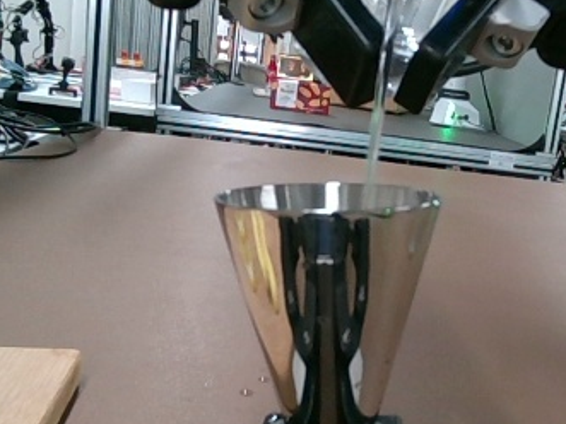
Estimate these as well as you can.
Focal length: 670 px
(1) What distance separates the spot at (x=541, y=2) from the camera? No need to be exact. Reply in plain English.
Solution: Close to 8 in.
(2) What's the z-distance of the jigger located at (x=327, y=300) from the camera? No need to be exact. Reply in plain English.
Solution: About 5 in from the camera.
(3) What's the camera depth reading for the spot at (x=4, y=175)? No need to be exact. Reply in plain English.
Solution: Approximately 34 in.
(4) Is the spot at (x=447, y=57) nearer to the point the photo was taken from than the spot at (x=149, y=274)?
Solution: yes
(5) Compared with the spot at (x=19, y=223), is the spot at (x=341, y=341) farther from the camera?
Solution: no
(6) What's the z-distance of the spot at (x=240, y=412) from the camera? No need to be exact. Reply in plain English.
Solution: I'd estimate 14 in.
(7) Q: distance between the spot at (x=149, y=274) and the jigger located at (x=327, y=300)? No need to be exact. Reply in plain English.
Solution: Somewhere around 18 in.
